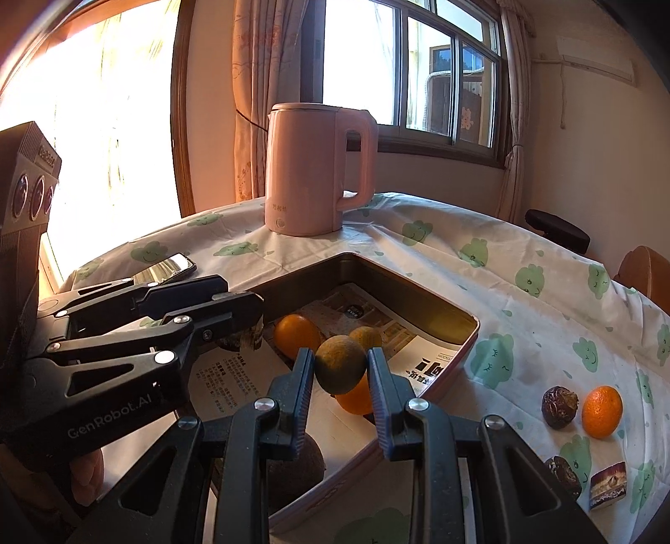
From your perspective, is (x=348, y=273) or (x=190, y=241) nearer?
(x=348, y=273)

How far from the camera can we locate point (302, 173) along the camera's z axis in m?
0.356

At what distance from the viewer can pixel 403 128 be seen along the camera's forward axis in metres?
1.218

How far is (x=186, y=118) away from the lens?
2.310 feet

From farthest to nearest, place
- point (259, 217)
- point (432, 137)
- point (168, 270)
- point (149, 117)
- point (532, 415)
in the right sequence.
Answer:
point (432, 137) > point (149, 117) > point (259, 217) > point (168, 270) > point (532, 415)

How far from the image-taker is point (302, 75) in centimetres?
81.2

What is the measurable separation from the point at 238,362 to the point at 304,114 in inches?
12.95

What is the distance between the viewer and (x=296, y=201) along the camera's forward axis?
1.240 ft

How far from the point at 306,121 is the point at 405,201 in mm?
209

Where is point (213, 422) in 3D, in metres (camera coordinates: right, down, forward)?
(-0.042, 0.046, 0.071)

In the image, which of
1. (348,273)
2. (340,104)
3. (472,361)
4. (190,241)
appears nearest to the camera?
(472,361)

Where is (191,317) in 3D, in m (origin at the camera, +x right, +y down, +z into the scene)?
(-0.064, 0.013, 0.099)

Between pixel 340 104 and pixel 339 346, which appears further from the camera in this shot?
pixel 340 104

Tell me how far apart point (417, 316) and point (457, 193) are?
1.729 m

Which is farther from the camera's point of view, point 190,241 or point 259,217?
point 259,217

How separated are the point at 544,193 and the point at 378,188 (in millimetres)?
1728

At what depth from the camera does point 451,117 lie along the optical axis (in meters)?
1.363

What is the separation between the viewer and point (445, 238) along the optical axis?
1.179 feet

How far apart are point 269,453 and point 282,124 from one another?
0.391 m

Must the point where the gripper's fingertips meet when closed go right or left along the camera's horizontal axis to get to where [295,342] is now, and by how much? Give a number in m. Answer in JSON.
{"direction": "left", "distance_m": 0.031}

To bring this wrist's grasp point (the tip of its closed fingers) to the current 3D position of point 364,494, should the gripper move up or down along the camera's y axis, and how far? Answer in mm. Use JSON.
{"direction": "down", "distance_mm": 79}

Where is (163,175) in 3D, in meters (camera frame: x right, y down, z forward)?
(-0.713, -0.463, 0.795)

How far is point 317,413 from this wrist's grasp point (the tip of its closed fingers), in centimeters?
5.6

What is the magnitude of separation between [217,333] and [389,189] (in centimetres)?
139.4

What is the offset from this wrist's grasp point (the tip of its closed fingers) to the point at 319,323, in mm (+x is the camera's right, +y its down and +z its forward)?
(-18, -5, 103)

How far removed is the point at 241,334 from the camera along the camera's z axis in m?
0.137

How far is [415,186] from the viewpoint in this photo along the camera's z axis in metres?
1.398
